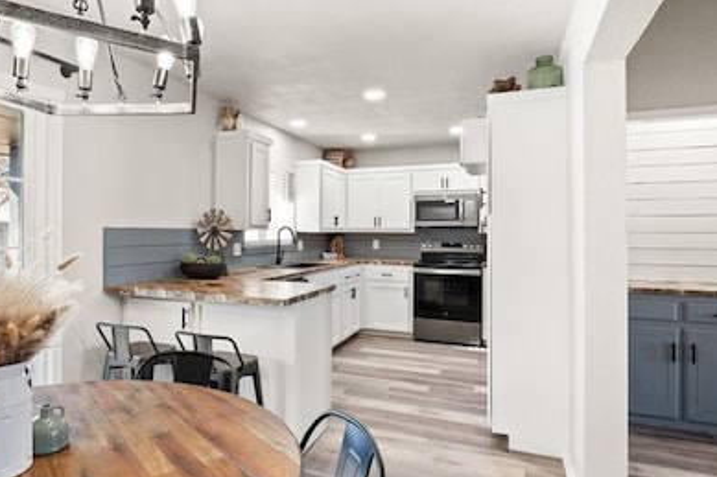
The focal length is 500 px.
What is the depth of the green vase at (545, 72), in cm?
281.8
